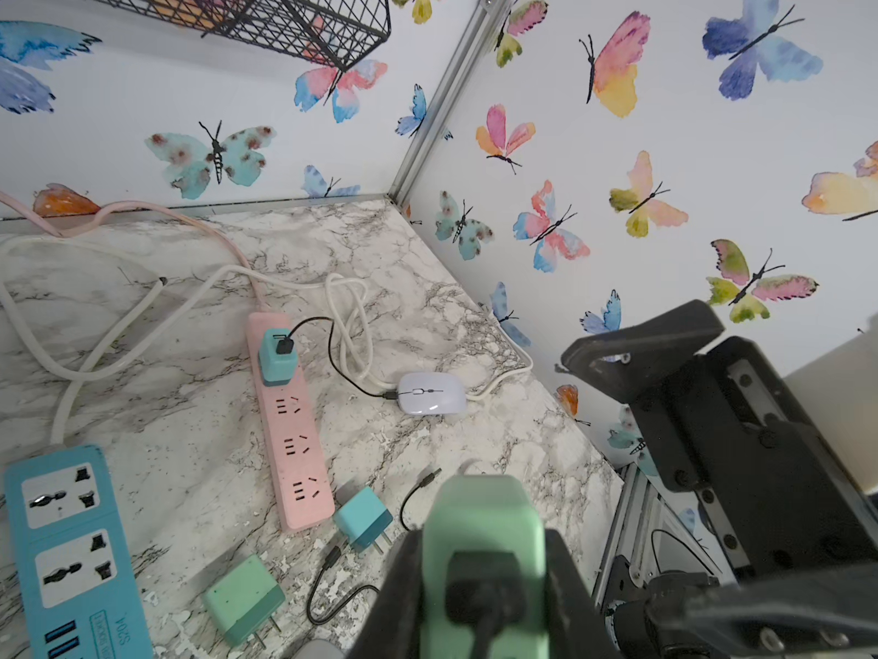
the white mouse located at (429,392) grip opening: 5.6 centimetres.
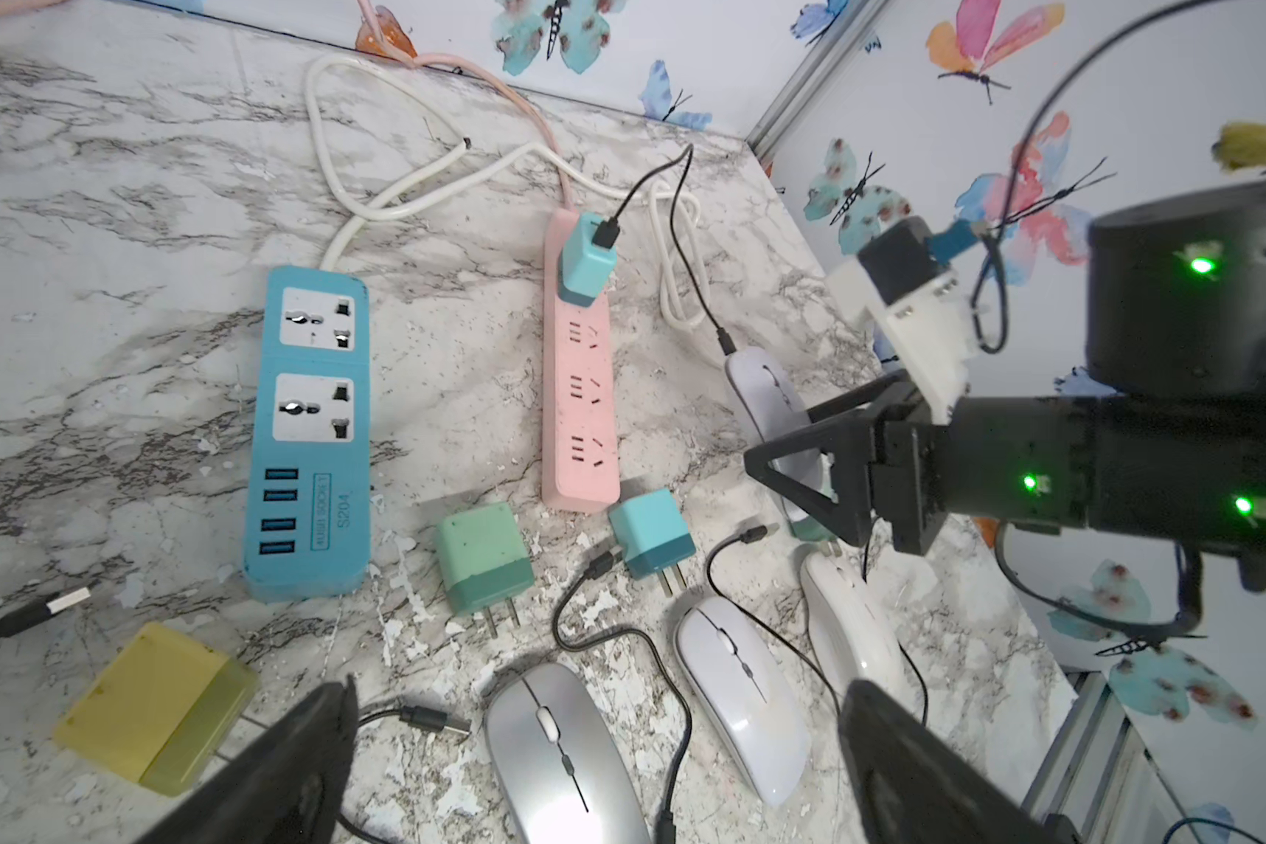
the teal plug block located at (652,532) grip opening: 4.3 centimetres.
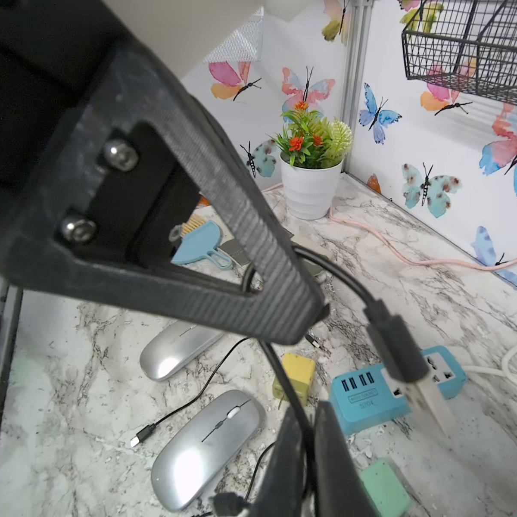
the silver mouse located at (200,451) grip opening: 5.6 centimetres.
